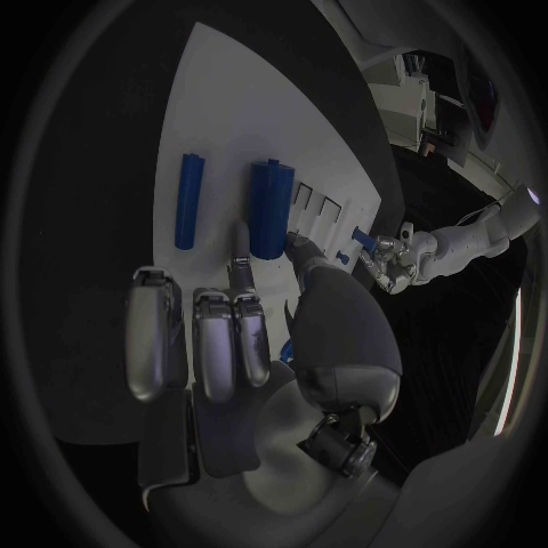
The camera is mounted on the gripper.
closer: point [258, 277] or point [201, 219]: point [201, 219]
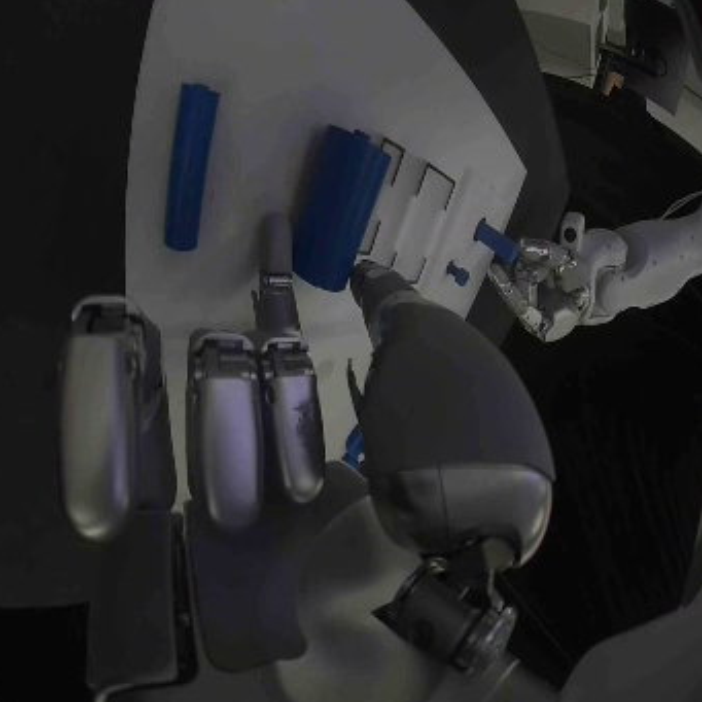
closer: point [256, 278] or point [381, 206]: point [256, 278]
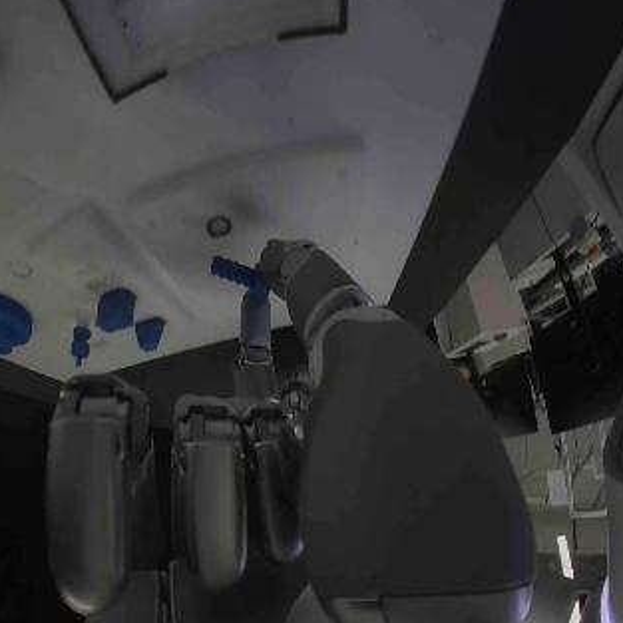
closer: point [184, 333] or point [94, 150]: point [94, 150]
